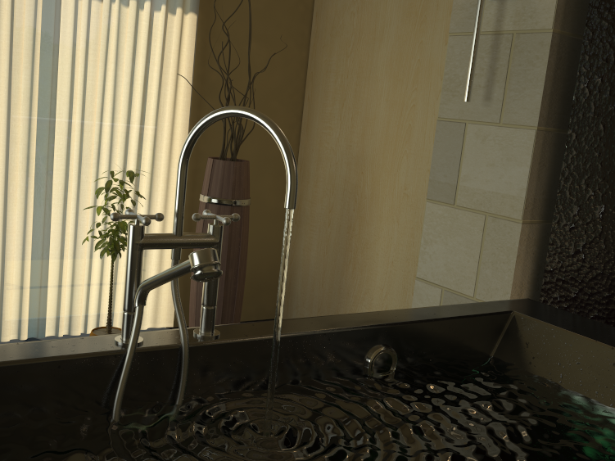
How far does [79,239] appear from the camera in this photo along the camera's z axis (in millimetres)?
3439

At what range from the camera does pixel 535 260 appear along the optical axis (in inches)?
98.8

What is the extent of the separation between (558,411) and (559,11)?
4.43 feet

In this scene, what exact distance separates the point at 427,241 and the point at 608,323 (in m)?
0.78

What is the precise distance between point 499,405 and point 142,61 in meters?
2.55

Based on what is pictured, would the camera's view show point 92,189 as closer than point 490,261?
No

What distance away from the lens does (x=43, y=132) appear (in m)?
3.27

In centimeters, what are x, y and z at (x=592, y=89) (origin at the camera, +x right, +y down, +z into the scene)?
(87, -43, 223)

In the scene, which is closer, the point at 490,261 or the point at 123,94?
the point at 490,261

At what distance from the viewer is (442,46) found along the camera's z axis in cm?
317

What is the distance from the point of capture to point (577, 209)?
7.46 feet

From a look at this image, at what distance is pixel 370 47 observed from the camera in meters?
3.58

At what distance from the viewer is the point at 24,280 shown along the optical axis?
3330 mm

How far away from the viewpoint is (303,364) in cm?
156

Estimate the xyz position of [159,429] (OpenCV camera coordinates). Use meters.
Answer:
(-0.26, 0.35, 1.26)

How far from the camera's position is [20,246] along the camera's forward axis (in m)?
3.31

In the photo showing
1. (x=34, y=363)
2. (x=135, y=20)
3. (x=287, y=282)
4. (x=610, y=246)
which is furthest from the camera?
(x=287, y=282)

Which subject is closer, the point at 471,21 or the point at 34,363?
the point at 34,363

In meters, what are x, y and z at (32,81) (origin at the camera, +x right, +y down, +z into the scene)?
(-1.22, -0.66, 3.19)

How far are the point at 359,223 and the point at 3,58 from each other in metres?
1.81

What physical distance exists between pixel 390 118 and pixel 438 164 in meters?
0.77

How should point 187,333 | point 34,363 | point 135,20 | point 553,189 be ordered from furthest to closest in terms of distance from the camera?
point 135,20
point 553,189
point 187,333
point 34,363

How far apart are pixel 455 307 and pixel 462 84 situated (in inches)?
41.7
